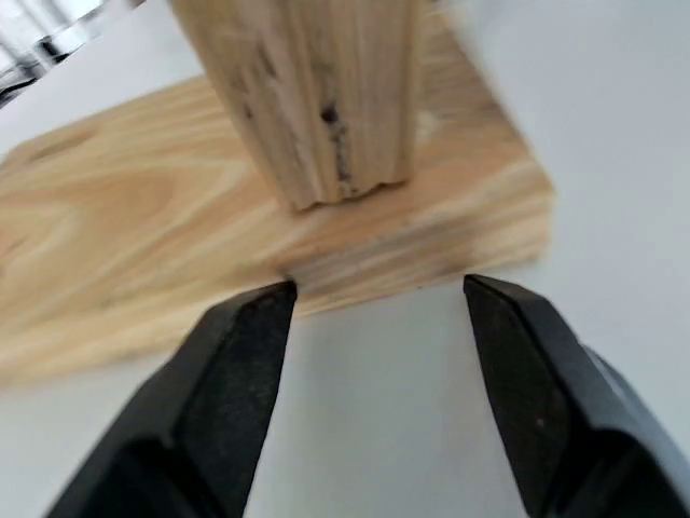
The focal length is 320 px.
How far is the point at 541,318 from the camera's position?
65 millimetres

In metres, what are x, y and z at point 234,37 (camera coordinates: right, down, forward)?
(-0.025, -0.046, 0.063)

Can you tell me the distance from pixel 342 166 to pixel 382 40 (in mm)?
29

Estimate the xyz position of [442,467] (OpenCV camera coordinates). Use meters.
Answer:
(0.019, 0.046, 0.078)

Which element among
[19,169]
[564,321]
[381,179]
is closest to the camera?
[564,321]

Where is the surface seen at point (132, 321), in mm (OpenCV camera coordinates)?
(-74, 15, 104)

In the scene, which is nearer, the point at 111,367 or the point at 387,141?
the point at 387,141

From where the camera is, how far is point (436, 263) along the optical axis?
0.103 meters

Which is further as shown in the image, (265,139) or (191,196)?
(191,196)

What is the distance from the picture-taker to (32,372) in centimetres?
11.9

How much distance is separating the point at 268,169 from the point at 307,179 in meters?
0.010

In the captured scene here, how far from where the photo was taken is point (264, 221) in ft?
0.330

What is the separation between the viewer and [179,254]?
4.15 inches

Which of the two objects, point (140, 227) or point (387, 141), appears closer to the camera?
point (387, 141)

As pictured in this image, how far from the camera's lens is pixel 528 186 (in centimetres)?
8.7

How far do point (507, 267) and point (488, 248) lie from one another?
0.40 inches

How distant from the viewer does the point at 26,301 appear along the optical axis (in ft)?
0.374

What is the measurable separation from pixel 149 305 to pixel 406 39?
0.331 feet

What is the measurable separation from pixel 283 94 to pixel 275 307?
0.162 ft

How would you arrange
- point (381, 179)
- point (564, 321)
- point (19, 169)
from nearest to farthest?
point (564, 321), point (381, 179), point (19, 169)

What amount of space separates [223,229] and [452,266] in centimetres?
7.4

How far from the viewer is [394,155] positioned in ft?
0.277

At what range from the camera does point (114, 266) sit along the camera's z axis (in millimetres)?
111
